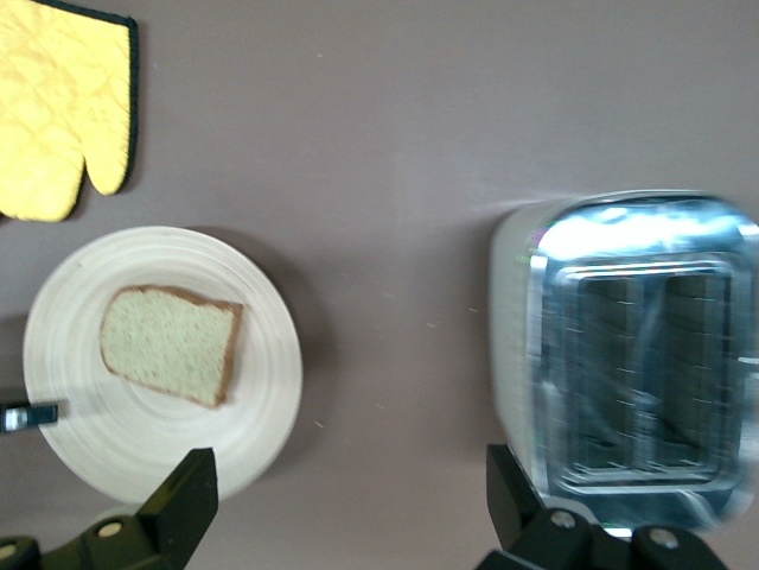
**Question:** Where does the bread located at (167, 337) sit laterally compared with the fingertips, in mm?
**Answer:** 219 to the left

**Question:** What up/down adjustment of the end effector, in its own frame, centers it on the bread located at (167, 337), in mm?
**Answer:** 34 down

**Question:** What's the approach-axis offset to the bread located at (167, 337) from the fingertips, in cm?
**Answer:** 33.2

